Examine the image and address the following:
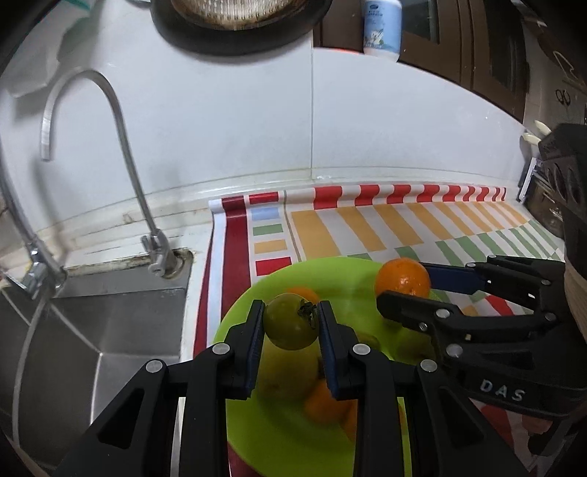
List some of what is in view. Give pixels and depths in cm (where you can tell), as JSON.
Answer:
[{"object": "dark appliance", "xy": [542, 200]}, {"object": "green tomato", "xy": [289, 321], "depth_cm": 9.6}, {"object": "white tiled wall", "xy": [311, 128], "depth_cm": 29.5}, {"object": "steel sink", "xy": [72, 330]}, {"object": "green plate", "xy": [271, 437], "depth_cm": 10.7}, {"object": "tap", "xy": [129, 159], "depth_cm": 17.7}]

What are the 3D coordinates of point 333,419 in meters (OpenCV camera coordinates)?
(0.027, 0.116, 0.110)

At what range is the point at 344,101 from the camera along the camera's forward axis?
0.275m

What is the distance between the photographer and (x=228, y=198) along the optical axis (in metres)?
0.309

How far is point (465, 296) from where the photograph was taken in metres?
0.208

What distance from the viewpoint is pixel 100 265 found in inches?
10.57

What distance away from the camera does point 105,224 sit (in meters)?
0.290

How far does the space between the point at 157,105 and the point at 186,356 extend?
30.4 cm

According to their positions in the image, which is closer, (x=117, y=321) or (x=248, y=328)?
(x=248, y=328)

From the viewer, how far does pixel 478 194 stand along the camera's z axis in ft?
1.301

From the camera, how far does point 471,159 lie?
1.198 feet

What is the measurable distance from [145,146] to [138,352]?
0.888ft

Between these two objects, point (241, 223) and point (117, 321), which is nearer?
point (117, 321)

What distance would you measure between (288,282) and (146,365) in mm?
164

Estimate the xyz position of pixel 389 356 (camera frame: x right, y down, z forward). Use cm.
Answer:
(8.3, 10.0, 16.1)

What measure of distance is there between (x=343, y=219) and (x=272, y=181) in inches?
4.75

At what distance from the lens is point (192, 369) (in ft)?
0.198

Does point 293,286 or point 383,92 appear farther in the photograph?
point 383,92
